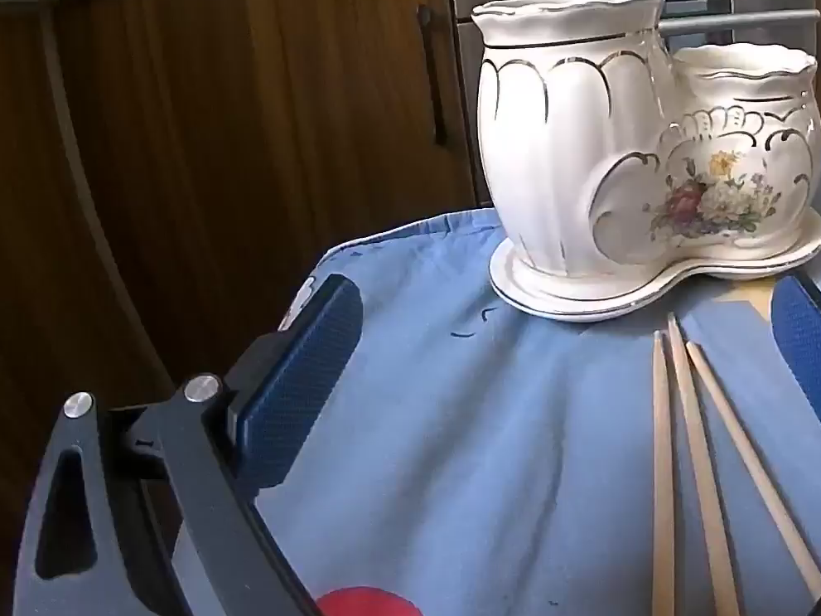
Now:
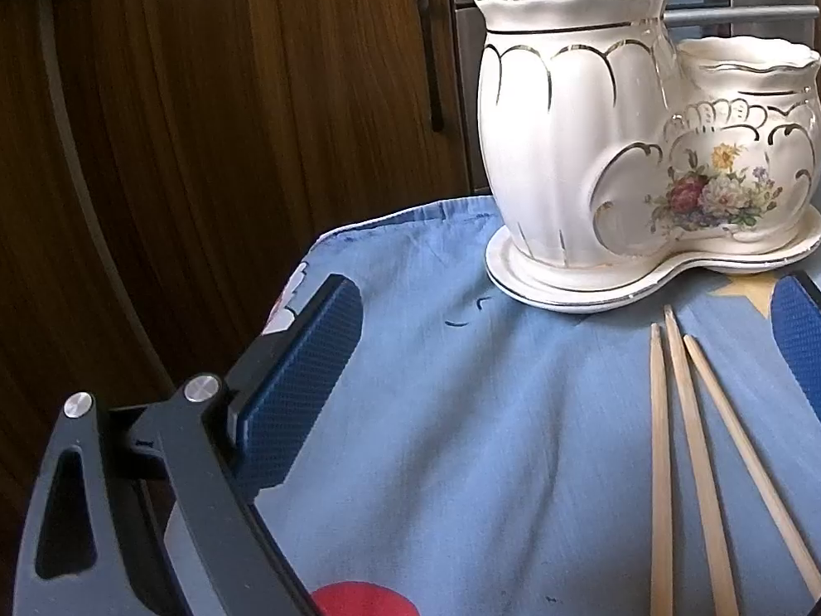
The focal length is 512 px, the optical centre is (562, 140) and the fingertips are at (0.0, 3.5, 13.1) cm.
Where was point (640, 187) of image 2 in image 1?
[638, 196]
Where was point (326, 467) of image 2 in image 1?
[330, 473]
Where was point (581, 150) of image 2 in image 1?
[579, 161]
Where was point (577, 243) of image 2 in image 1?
[578, 253]
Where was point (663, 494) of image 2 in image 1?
[665, 498]
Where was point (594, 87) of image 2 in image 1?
[589, 99]
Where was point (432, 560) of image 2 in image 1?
[434, 565]
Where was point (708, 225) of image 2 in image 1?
[709, 231]
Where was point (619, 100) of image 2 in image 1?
[614, 111]
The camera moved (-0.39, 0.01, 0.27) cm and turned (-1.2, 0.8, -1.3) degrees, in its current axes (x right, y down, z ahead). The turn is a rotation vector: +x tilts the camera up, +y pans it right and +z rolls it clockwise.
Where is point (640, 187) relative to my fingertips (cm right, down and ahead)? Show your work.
Same point in image 1: (638, 196)
Lens distortion: small
With the camera's turn undone = (638, 196) rotated by (1.2, -0.8, 1.3) degrees = (629, 187)
Parallax in x = 629 - 640 = -11 px
Pixels from centre = 629 - 562 = 67 px
Depth = (focal length × move right - pixels from centre × move ahead) / parallax = (512 × (-0.39) - 67 × 0.27) / (-11) = (-199.68 - 18.09) / (-11) = -217.77 / (-11) = 19.8 cm
Right of the camera = (x - centre x) × depth / focal length = (640 - 562) × 19.8 / 512 = 3.0 cm
Down from the camera = (y - centre y) × depth / focal length = (187 - 140) × 19.8 / 512 = 1.8 cm
Offset = (right, down, depth) - fingertips = (3.0, 1.8, 19.8) - (0.0, 3.5, 13.1) = (3.0, -1.7, 6.7) cm
Between the fingers? no
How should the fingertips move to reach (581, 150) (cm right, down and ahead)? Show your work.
Same point in image 1: (579, 161)
Lens distortion: small
With the camera's turn undone = (579, 161) rotated by (1.2, -0.8, 1.3) degrees = (571, 151)
Parallax in x = 571 - 581 = -10 px
Pixels from centre = 571 - 562 = 9 px
Depth = (focal length × move right - pixels from centre × move ahead) / parallax = (512 × (-0.39) - 9 × 0.27) / (-10) = (-199.68 - 2.43) / (-10) = -202.11 / (-10) = 20.2 cm
Right of the camera = (x - centre x) × depth / focal length = (581 - 562) × 20.2 / 512 = 0.7 cm
Down from the camera = (y - centre y) × depth / focal length = (150 - 140) × 20.2 / 512 = 0.4 cm
Offset = (right, down, depth) - fingertips = (0.7, 0.4, 20.2) - (0.0, 3.5, 13.1) = (0.7, -3.1, 7.1) cm
Between the fingers? no
